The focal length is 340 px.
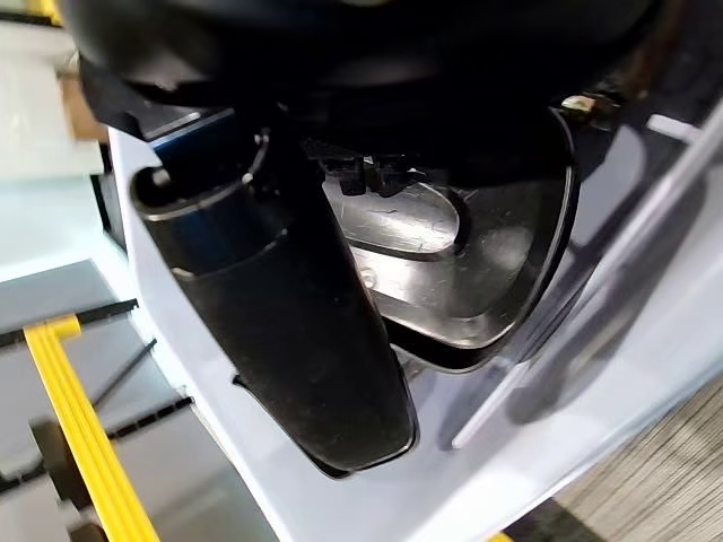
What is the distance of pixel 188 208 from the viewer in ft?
0.153

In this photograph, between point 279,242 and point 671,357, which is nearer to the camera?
point 279,242

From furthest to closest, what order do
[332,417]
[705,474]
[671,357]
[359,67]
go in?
[705,474] > [671,357] > [332,417] > [359,67]

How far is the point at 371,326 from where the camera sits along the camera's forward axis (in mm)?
68

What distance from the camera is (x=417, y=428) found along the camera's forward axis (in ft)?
0.292

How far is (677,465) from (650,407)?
56.4 cm

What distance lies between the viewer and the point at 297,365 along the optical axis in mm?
62

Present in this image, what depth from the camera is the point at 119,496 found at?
587 mm

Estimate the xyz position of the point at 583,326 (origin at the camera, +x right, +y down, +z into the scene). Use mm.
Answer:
(96, 19, 145)

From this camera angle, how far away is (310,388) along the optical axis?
6.5 cm

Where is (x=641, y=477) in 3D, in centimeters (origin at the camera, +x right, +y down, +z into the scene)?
(42.9, 29.8, 51.3)

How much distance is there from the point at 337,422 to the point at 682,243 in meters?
0.123

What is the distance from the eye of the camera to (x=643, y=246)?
12.7cm

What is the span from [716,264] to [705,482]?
0.598 m

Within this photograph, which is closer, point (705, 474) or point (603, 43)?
point (603, 43)

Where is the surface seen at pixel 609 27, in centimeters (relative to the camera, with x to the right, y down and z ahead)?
(3.5, -3.6, 4.7)

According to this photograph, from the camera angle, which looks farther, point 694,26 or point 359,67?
point 694,26

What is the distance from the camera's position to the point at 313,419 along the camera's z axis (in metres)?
0.069

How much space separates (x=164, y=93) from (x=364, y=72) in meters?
0.027

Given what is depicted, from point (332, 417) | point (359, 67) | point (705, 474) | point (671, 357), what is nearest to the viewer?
point (359, 67)

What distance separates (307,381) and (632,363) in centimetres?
11.2

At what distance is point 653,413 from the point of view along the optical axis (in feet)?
0.350
